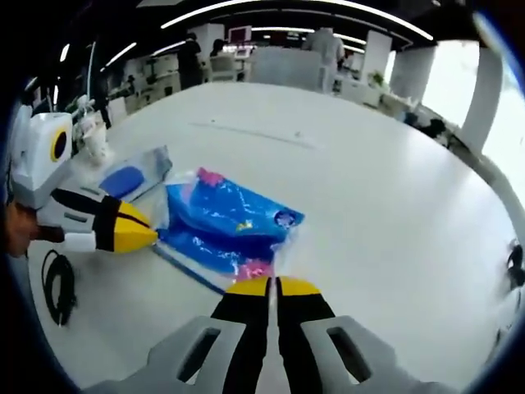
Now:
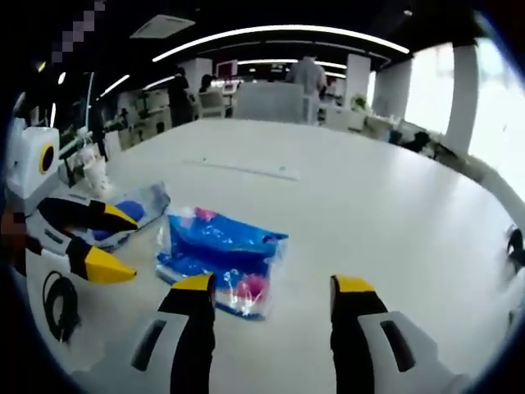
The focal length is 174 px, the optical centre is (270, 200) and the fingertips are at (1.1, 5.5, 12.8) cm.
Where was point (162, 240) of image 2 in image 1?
[161, 212]
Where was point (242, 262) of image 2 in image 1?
[248, 243]
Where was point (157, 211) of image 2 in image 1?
[158, 177]
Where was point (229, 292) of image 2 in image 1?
[228, 276]
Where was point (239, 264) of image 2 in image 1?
[244, 245]
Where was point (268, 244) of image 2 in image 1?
[280, 225]
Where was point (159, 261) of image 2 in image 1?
[157, 234]
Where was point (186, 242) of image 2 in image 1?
[184, 220]
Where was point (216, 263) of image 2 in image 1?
[219, 242]
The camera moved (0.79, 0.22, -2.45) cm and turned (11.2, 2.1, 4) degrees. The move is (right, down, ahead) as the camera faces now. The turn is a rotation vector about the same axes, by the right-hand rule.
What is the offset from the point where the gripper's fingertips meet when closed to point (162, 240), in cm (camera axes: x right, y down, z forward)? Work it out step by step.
Same point in image 1: (161, 212)
Lens distortion: too large to triangulate
Depth by eye ≈ 16.3 cm
Right of the camera ≈ -11.9 cm
Down from the camera ≈ 4.5 cm
Offset = (right, down, depth) - fingertips = (-11.9, 4.5, 16.3) - (1.1, 5.5, 12.8) = (-13.0, -1.0, 3.5) cm
Between the fingers? no
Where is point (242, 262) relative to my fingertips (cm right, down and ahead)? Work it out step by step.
Same point in image 1: (248, 243)
Lens distortion: too large to triangulate
Depth by eye ≈ 15.8 cm
Right of the camera ≈ -2.7 cm
Down from the camera ≈ 5.9 cm
Offset = (right, down, depth) - fingertips = (-2.7, 5.9, 15.8) - (1.1, 5.5, 12.8) = (-3.8, 0.4, 3.0) cm
Between the fingers? no
